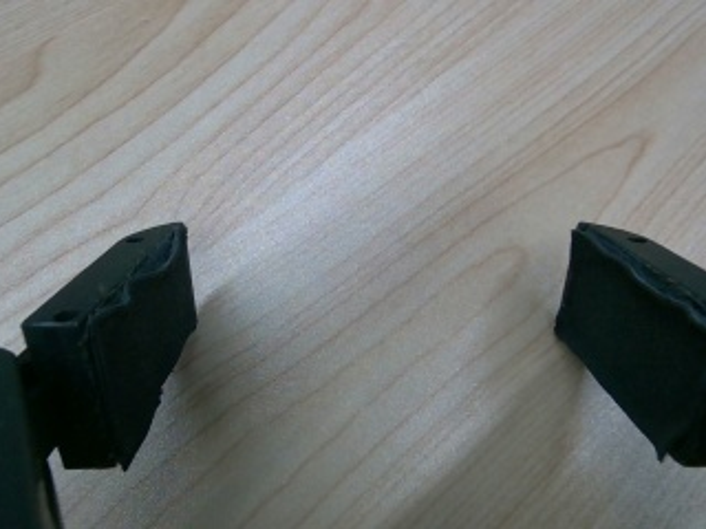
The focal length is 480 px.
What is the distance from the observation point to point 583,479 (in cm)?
9.1

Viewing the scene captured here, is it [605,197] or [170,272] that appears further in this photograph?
[605,197]

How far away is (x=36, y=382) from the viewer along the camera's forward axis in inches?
2.46

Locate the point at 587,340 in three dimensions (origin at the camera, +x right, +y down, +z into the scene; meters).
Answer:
(0.041, 0.013, 0.084)

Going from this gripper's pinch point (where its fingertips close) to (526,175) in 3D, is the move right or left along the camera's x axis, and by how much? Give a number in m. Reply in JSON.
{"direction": "right", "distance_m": 0.035}

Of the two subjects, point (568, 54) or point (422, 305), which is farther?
point (568, 54)

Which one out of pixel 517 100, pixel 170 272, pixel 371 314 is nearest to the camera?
pixel 170 272

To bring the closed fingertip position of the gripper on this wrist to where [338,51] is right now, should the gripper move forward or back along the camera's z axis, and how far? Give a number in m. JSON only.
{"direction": "forward", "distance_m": 0.022}

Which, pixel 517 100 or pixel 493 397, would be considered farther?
pixel 517 100

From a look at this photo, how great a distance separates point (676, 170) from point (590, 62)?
0.039 meters

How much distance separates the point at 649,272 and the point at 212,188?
9.1cm

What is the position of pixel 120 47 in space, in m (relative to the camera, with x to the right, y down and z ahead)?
(-0.066, -0.061, 0.133)

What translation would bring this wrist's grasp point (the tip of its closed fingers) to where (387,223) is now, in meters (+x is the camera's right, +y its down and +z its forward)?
(0.000, -0.012, 0.000)

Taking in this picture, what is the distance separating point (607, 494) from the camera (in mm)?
90

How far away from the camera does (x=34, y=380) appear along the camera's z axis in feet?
0.208

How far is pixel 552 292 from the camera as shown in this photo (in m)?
0.106

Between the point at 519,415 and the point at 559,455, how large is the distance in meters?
0.010

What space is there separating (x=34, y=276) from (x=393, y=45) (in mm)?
109

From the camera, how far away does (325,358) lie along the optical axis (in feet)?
0.325

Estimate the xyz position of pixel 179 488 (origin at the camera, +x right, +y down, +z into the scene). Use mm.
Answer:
(-33, 42, 89)

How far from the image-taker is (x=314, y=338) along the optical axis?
0.331 ft

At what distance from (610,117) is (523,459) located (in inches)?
3.55

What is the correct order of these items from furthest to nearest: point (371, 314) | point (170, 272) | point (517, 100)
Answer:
point (517, 100) → point (371, 314) → point (170, 272)

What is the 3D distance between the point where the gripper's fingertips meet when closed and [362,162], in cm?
2.9

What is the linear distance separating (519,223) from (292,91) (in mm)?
68

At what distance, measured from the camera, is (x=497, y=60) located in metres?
0.134

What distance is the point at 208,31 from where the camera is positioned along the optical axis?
0.136 metres
